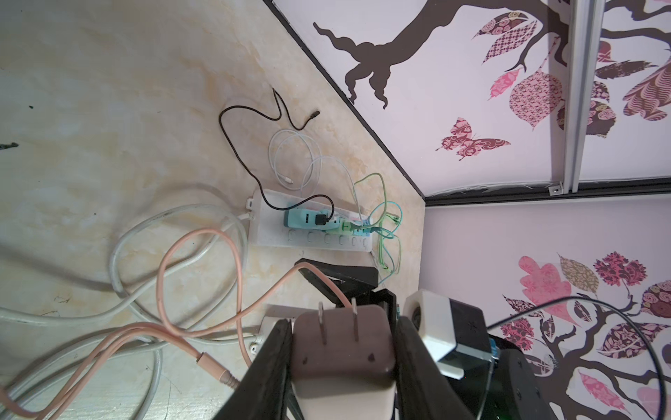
Distance between point (281, 19) and the pink charger plug seen at (341, 358) please
[centimeters] No need to be exact. Answer in JSON.
Answer:
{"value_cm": 54}
Which one is farther, camera-wise: point (362, 280) or the pink charger plug seen at (341, 358)? Answer in JSON.
Answer:
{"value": "point (362, 280)"}
Find which of point (239, 88) and point (146, 267) lies farther from the camera. Answer in JSON.
Answer:
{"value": "point (239, 88)"}
Need depth of point (583, 73) from the camera. [centimeters] No need to be exact. Answer in JSON.
Answer:
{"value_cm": 40}
how much deeper in the frame is point (611, 353) than point (281, 19)
[centimeters] No need to be exact. Answer in JSON.
Answer:
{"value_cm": 11}
Estimate the camera's range to point (222, 92). [centimeters] No need to be exact. Answer in JSON.
Answer:
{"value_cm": 34}
